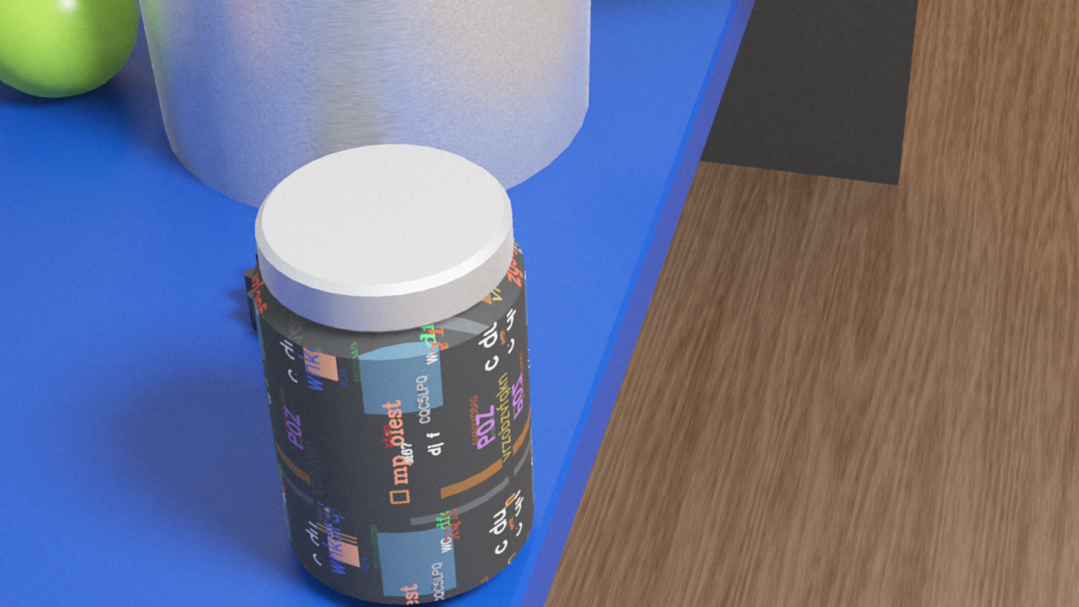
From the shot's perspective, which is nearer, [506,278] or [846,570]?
[506,278]

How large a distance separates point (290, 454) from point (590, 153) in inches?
9.42

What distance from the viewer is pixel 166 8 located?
2.225 feet

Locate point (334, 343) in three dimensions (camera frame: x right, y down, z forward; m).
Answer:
(-0.051, 0.010, 0.493)

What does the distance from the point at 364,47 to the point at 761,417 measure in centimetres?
133.5

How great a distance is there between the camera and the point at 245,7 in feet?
2.137

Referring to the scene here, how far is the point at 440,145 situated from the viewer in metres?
0.686

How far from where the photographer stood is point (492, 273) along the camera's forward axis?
498 millimetres

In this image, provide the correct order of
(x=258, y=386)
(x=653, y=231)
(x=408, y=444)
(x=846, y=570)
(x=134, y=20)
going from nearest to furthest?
(x=408, y=444) → (x=258, y=386) → (x=653, y=231) → (x=134, y=20) → (x=846, y=570)

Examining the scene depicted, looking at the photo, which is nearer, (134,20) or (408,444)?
(408,444)

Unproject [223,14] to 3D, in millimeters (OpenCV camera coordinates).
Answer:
(-106, -97, 658)

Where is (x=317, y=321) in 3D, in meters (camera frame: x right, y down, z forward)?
(-0.056, 0.005, 0.492)

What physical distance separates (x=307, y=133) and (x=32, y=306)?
110mm

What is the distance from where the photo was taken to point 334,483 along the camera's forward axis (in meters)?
0.522

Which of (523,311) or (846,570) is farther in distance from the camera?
(846,570)

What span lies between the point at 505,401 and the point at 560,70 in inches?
8.56

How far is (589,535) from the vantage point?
5.974 feet

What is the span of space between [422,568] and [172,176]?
24.6cm

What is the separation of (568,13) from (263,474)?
0.682 feet

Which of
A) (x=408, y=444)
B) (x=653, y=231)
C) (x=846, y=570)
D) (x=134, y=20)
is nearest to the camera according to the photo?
(x=408, y=444)

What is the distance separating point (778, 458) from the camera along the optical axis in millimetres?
1897

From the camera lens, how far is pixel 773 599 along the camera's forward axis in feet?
5.748

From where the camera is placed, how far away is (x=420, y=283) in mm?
484
